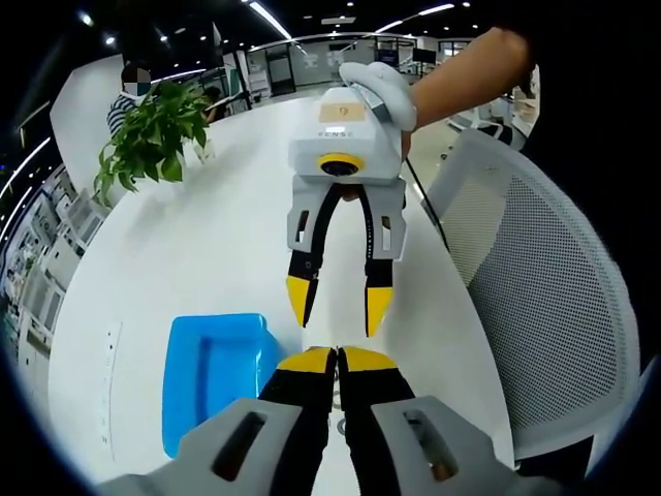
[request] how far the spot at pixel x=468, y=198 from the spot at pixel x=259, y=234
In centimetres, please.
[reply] 34.1 cm
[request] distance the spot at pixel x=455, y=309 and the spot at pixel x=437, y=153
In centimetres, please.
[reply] 257.3 cm
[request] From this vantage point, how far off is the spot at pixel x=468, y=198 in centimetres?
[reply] 28.8 cm
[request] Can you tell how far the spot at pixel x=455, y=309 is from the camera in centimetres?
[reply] 22.6 cm
